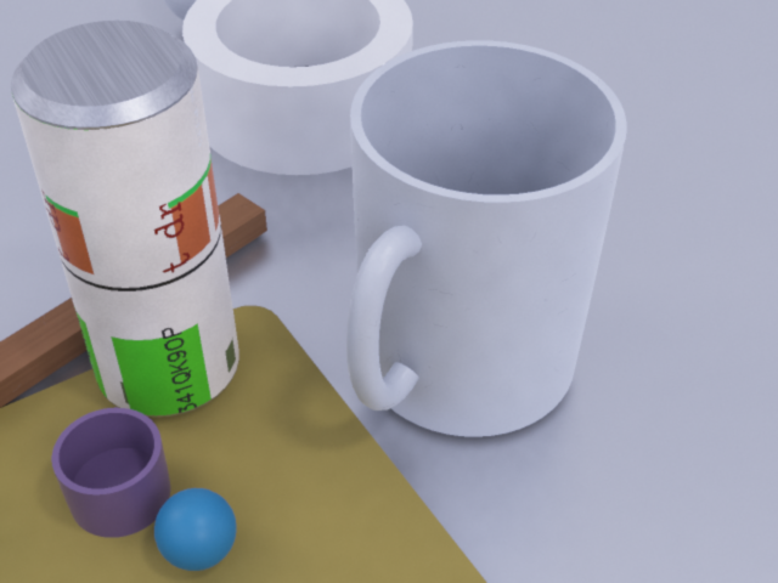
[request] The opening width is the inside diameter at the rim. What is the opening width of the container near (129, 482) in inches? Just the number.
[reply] 1.2
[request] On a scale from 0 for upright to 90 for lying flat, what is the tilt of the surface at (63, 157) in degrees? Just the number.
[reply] 0
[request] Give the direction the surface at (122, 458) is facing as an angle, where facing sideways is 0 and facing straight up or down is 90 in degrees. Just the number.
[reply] 90
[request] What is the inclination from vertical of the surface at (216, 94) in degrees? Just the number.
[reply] 0
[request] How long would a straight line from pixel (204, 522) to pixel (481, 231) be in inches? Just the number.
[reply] 4.8
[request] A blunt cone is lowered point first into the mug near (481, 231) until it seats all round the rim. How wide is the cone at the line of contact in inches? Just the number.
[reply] 3.1
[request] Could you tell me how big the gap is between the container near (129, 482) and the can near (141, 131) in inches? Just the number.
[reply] 0.5
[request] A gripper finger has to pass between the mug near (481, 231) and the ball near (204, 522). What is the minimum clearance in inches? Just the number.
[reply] 2.1
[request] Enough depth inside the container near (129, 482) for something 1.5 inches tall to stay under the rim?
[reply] No.
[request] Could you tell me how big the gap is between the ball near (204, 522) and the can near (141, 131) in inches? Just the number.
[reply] 1.7
